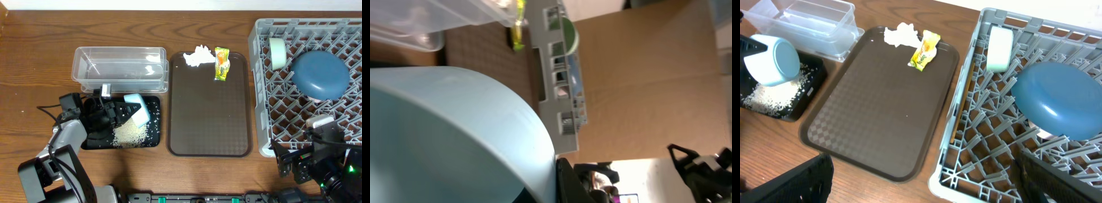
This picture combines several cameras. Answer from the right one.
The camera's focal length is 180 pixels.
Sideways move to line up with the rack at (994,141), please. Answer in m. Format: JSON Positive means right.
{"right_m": 0.173}
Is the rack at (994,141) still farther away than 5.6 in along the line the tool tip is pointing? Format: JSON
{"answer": true}
